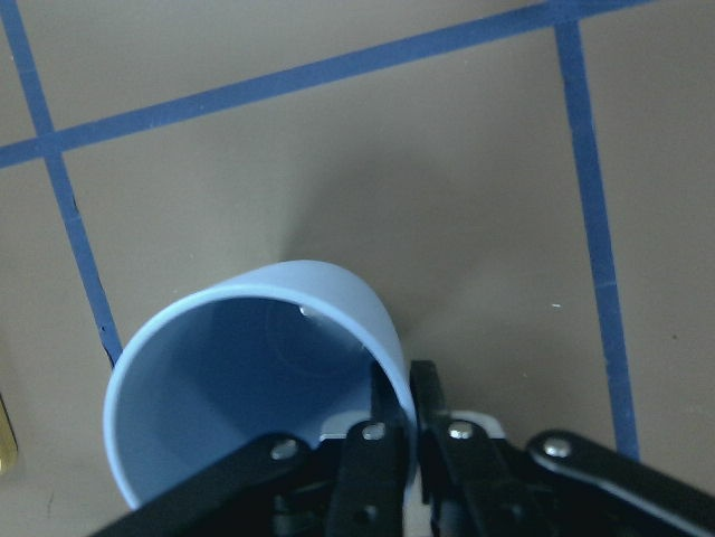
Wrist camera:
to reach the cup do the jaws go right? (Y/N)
N.
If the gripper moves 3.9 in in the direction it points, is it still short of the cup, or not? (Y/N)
N.
